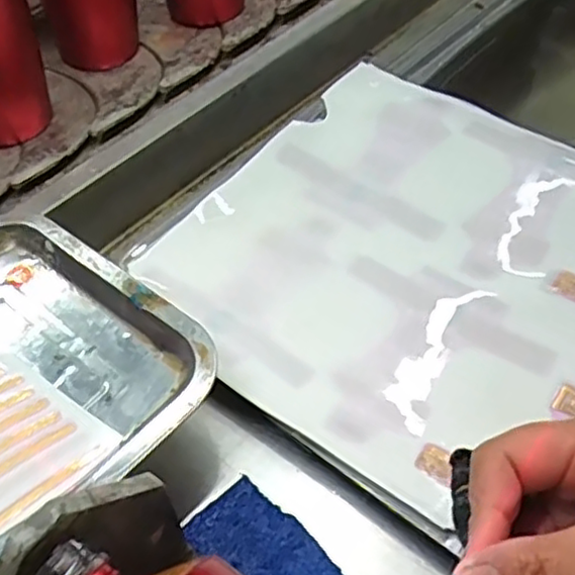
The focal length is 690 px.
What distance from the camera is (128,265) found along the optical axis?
1.548ft

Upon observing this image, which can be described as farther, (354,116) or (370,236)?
(354,116)

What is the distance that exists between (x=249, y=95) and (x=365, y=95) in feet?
0.325

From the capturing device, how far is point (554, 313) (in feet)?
1.463

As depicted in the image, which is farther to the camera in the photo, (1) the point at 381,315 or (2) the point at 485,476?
(1) the point at 381,315

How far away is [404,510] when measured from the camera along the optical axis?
0.357 metres

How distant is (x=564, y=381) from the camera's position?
0.420 meters

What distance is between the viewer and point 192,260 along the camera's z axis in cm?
47.5

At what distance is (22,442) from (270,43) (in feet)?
1.412

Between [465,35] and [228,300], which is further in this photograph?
[465,35]

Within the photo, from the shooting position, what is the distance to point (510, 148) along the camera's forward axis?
0.531 metres

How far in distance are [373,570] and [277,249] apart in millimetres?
223

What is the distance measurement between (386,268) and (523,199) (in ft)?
0.372

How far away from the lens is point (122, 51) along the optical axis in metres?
0.614

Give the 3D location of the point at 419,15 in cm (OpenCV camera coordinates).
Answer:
(14.1, -29.3, 76.8)

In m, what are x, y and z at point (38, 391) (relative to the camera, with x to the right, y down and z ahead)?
(-0.135, 0.056, 0.367)

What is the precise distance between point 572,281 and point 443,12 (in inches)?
17.30

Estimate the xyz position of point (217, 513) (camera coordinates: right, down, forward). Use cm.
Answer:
(-3.8, 12.2, 37.1)

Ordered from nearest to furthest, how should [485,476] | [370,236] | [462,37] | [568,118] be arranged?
[485,476] < [370,236] < [462,37] < [568,118]

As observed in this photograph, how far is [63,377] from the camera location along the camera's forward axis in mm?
374

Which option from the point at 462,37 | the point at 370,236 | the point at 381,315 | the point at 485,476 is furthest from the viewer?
the point at 462,37

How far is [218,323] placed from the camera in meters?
0.432

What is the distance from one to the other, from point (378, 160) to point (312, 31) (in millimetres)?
176
